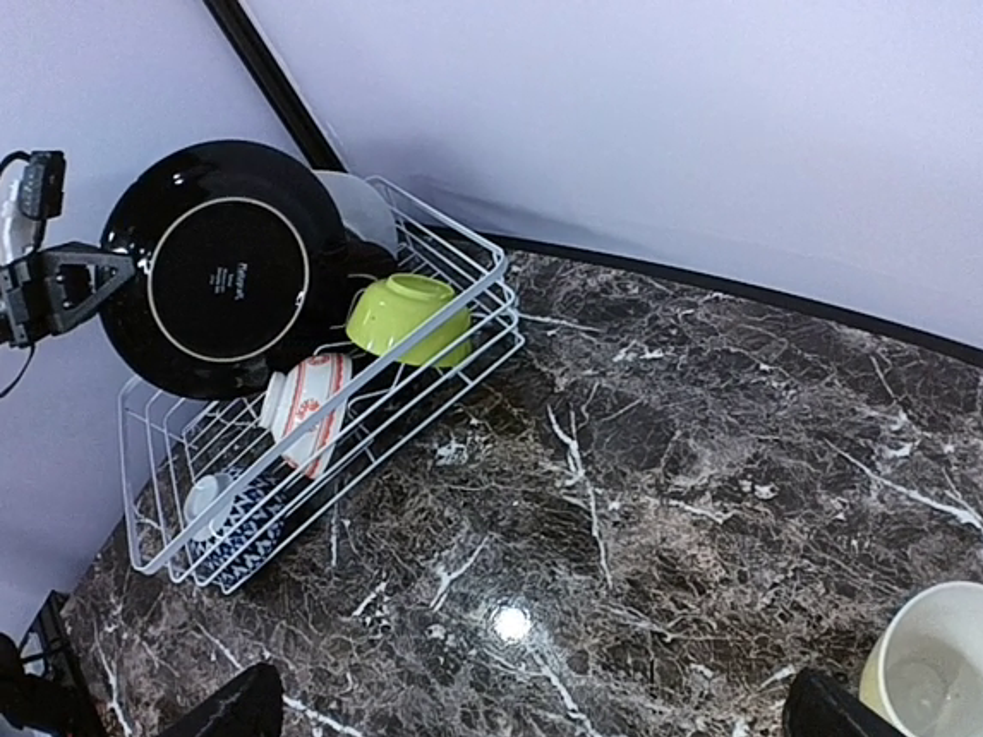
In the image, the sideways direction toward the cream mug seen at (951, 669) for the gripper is right.
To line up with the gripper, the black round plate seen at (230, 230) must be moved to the right in this image.
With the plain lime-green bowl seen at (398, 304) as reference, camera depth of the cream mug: closer.
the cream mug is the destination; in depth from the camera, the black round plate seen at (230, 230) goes closer
